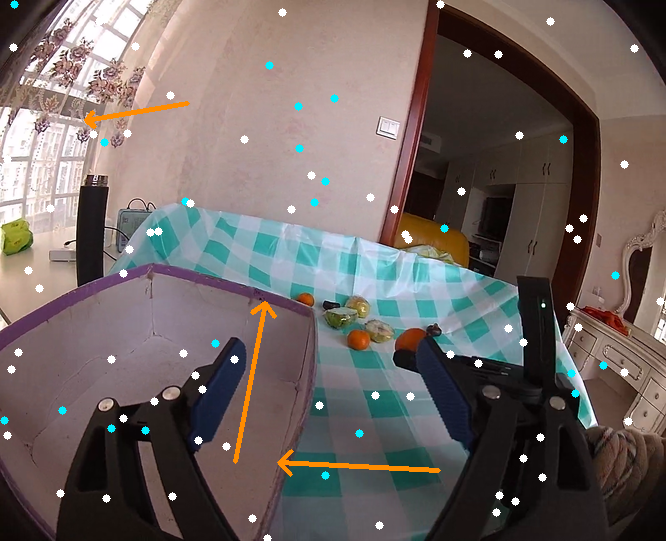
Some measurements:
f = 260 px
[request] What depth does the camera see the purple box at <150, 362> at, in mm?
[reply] ~271 millimeters
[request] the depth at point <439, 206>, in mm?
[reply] ~4155 millimeters
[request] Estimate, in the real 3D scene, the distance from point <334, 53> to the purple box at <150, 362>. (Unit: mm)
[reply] ~1292 millimeters
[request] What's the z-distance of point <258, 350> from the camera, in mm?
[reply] ~326 millimeters
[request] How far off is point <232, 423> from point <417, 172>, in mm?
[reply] ~5267 millimeters
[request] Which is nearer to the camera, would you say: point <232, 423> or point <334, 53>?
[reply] point <232, 423>
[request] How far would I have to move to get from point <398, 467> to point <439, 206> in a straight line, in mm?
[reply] ~4562 millimeters
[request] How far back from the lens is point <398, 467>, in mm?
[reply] ~218 millimeters
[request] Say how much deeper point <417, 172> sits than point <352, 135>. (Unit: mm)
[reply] ~3700 millimeters
